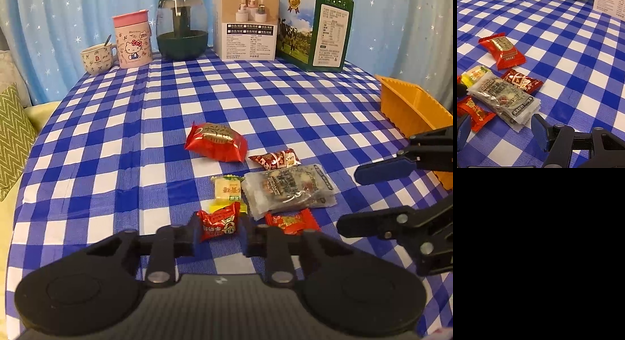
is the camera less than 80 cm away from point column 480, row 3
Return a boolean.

true

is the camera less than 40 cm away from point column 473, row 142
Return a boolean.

true

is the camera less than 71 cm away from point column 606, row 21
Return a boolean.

true

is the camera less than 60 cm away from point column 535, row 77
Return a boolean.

true

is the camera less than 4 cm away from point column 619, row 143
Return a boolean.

false

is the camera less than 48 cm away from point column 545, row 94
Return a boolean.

true

